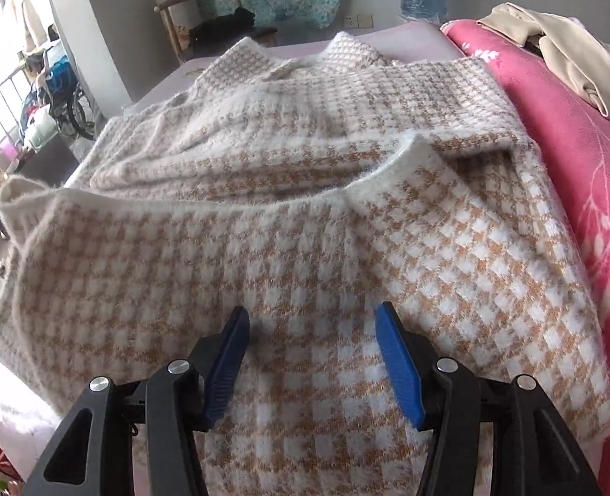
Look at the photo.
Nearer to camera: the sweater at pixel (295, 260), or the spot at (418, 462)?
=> The spot at (418, 462)
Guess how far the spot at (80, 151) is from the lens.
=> ~1353 mm
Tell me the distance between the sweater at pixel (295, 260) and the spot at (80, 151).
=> ~1997 mm
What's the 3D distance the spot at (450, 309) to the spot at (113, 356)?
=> ~150 mm
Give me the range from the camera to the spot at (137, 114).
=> ~311 mm
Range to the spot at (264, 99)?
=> ~214 mm
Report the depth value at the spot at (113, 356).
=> ~100 mm
